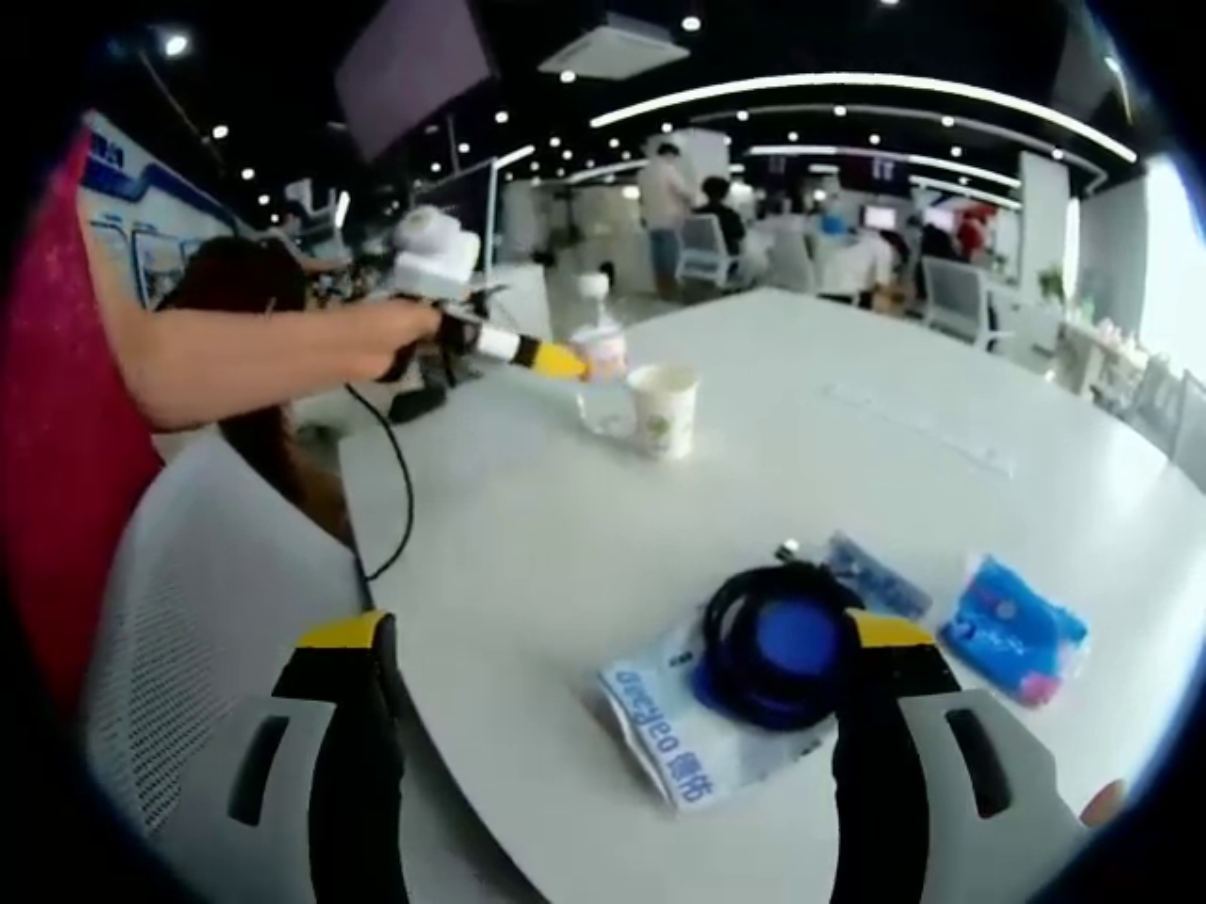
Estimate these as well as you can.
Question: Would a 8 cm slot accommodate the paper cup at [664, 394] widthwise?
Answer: yep

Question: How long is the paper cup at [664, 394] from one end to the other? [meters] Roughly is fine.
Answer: approx. 0.10 m

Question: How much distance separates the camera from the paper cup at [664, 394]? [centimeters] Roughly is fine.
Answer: approx. 37 cm

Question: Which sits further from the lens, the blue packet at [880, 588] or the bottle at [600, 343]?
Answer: the bottle

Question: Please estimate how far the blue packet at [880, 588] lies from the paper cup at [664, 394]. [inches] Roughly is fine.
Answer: approx. 10 in

